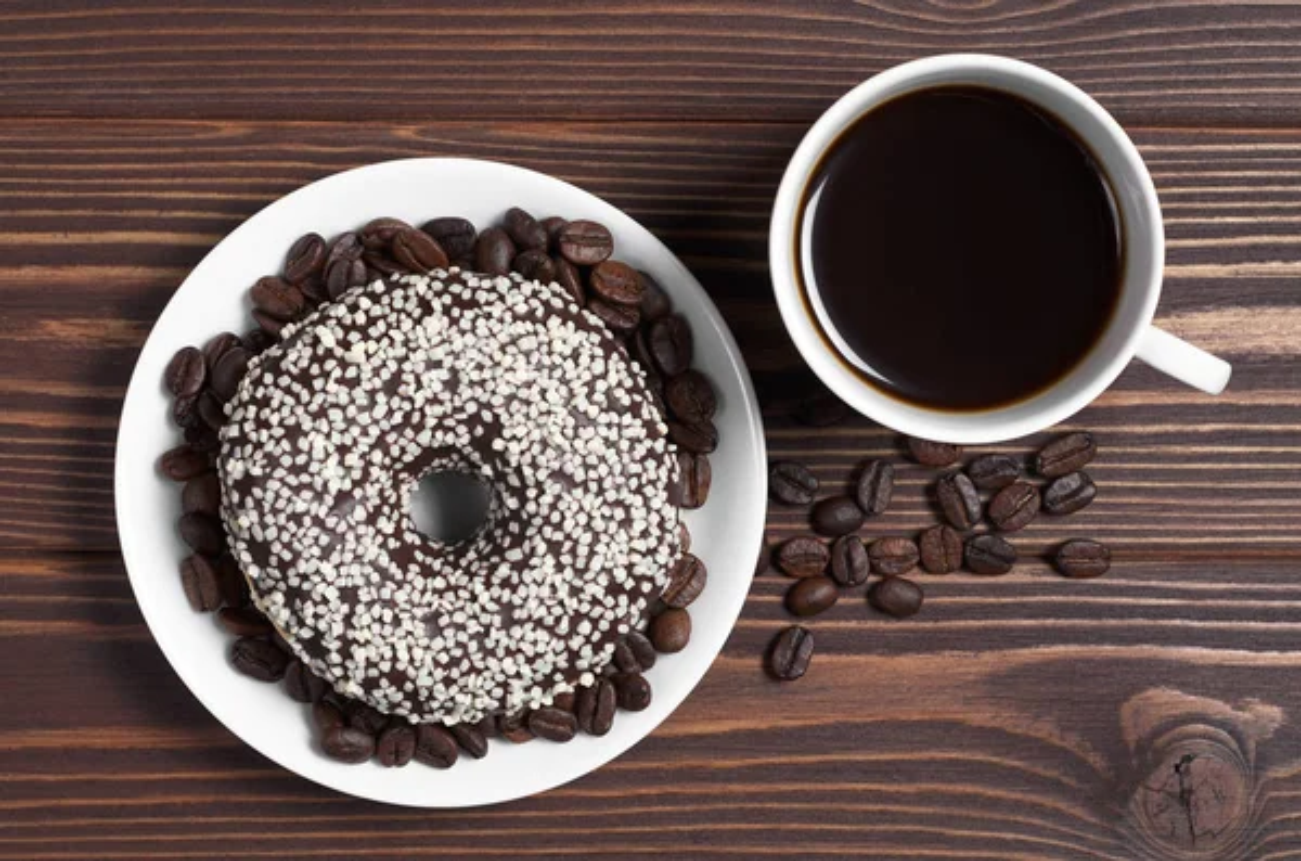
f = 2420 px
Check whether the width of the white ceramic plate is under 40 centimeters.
yes
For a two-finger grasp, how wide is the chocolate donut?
approx. 10.6 centimeters
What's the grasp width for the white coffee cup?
approx. 8.4 centimeters
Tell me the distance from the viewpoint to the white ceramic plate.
approx. 56.4 centimeters
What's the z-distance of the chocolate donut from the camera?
approx. 55.3 centimeters
